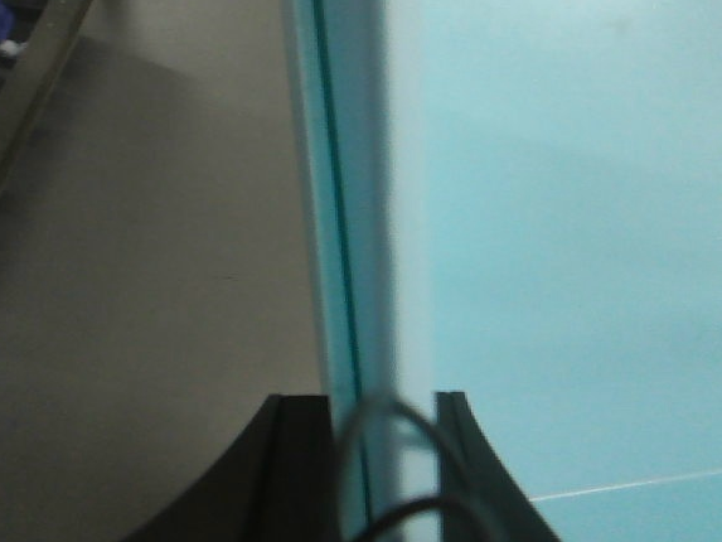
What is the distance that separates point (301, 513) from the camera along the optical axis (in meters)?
0.081

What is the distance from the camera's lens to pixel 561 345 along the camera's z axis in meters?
0.203

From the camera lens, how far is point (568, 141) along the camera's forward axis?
0.180 m

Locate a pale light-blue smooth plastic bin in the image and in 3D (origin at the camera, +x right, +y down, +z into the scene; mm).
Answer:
(571, 231), at (64, -12, 190)

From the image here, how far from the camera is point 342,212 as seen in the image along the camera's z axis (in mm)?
91

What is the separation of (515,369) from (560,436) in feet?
0.102

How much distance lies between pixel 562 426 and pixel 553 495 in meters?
0.026

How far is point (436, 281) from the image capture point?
19.3cm

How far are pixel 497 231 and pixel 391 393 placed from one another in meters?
0.113

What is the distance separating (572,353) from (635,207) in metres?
0.050

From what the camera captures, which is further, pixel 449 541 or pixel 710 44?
pixel 710 44

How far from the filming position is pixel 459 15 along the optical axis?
163 millimetres

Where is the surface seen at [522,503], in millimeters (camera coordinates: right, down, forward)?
(21, 30, 81)

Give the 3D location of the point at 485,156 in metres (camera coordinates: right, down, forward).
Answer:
(0.036, -0.033, 0.181)

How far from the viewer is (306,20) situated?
9.0 centimetres

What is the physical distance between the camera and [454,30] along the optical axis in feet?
0.539

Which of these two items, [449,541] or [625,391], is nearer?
[449,541]
